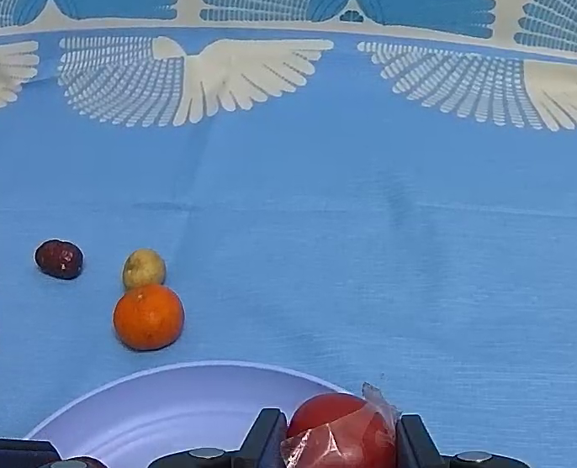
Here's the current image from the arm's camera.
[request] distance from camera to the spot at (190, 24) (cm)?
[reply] 59.0 cm.
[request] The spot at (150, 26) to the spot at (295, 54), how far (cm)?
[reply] 15.4 cm.
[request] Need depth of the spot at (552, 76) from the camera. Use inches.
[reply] 20.4 in.
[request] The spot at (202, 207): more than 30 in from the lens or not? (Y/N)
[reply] N.
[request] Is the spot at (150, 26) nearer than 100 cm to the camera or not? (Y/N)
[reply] Y.
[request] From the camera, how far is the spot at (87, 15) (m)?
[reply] 0.590 m.
